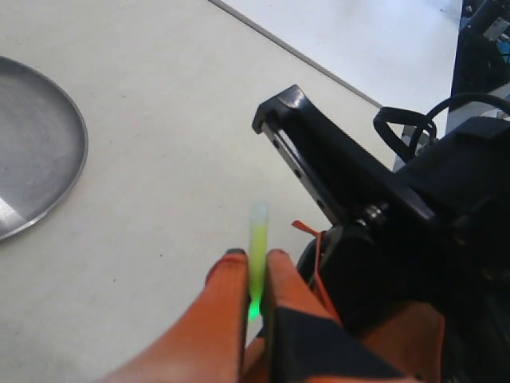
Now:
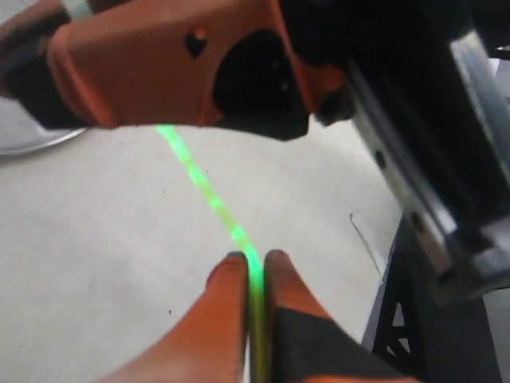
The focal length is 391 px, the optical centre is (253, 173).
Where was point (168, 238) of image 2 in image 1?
[117, 332]
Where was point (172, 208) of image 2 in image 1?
[122, 297]
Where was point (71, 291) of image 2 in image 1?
out of view
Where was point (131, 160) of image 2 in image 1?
[79, 250]
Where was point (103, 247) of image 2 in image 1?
[46, 348]
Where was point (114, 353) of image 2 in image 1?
out of view
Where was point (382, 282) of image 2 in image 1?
hidden
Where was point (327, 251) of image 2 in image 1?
hidden
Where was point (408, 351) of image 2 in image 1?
out of view
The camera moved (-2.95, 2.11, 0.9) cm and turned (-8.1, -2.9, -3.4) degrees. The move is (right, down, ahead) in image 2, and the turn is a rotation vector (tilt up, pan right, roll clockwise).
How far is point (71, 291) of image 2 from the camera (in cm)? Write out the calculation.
Same point in image 1: out of view, so can't triangulate
Depth ≈ 30.9 cm
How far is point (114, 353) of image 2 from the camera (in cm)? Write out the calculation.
Same point in image 1: out of view, so can't triangulate
Depth ≈ 29.9 cm
